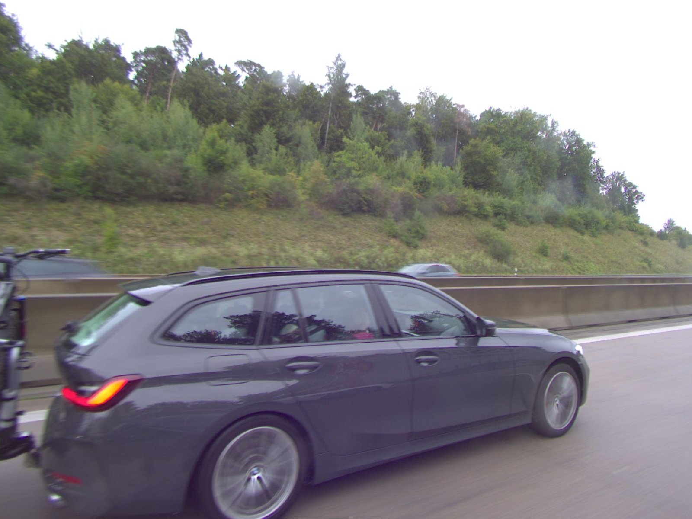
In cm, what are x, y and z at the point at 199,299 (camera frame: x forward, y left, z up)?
(240, 83, -22)

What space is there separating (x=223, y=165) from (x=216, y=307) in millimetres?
34976

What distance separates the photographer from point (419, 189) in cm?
5021

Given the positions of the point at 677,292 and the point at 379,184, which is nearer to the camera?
the point at 677,292

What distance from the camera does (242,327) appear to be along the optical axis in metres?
2.53

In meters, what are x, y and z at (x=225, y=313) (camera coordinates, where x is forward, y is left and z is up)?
(2.46, 0.70, -0.30)

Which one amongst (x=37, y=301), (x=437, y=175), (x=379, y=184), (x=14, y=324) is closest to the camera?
(x=37, y=301)

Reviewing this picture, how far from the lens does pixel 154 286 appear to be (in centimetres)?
235

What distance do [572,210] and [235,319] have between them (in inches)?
3145

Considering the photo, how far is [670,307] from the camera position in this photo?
44.4 feet

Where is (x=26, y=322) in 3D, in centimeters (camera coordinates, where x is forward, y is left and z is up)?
(202, 154, -29)

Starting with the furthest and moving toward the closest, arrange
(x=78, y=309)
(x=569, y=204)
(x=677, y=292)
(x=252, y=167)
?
(x=569, y=204)
(x=252, y=167)
(x=677, y=292)
(x=78, y=309)

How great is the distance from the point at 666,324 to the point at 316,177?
3356cm

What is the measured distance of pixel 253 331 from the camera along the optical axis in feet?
8.28

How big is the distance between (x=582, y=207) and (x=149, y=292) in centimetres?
8413

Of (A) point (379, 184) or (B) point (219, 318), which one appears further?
(A) point (379, 184)

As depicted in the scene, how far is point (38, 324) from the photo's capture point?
2195 millimetres

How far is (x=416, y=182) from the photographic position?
49.5 meters

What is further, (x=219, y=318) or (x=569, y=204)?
(x=569, y=204)

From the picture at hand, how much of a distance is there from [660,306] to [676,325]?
2945mm

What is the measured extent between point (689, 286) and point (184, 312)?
1736cm

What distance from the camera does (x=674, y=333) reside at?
949cm

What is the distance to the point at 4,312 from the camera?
2.11 m
